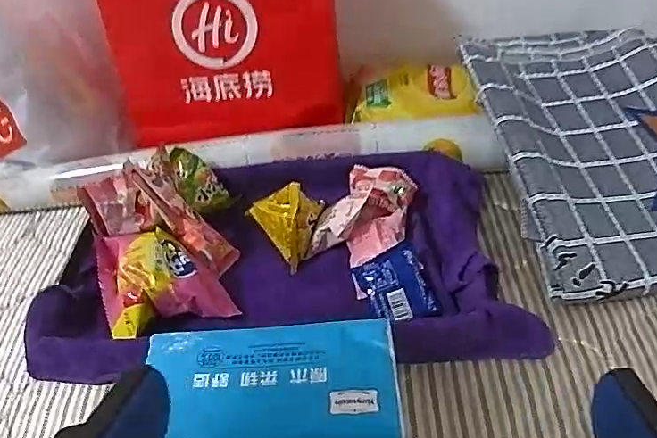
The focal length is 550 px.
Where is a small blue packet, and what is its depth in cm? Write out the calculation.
Location: (392, 279)
Opposite edges: (371, 303), (423, 276)
Apparent span = sqrt((423 - 371)^2 + (303 - 276)^2) = 59 px
Real span: about 4.2 cm
Depth = focal length * real span / apparent span = 550 * 4.2 / 59 = 39.2 cm
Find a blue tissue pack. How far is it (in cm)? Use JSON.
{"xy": [272, 403], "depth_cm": 28.3}
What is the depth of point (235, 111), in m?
0.538
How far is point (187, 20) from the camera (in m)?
0.471
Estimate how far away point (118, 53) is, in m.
0.488
